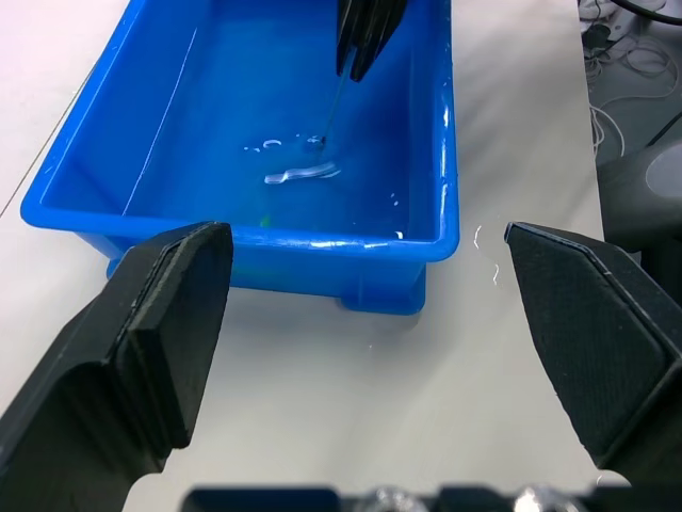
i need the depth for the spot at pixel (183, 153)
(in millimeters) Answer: 283 millimeters.
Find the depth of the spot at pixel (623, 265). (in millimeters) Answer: 70 millimeters.
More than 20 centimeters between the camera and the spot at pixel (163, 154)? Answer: Yes.
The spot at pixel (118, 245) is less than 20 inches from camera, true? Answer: Yes.
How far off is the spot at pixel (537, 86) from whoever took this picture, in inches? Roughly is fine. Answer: 12 inches.
